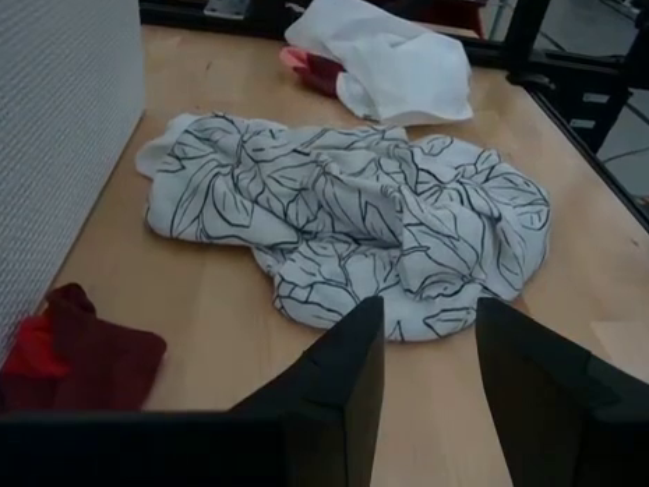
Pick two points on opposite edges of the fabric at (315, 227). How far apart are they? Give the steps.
Actual size ≈ 27.4 cm
Opposite edges: (146, 214), (546, 246)
Size in the image = sqrt((546 - 146)^2 + (246 - 214)^2) = 401 px
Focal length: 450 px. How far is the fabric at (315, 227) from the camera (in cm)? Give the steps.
Distance from the camera = focal length * actual size / size in the image = 450 * 27.4 / 401 = 30.7 cm
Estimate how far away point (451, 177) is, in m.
0.319
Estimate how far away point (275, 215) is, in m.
0.302
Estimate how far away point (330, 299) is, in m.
0.271
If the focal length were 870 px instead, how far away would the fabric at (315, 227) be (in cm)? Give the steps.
Distance from the camera = focal length * actual size / size in the image = 870 * 27.4 / 401 = 59.4 cm
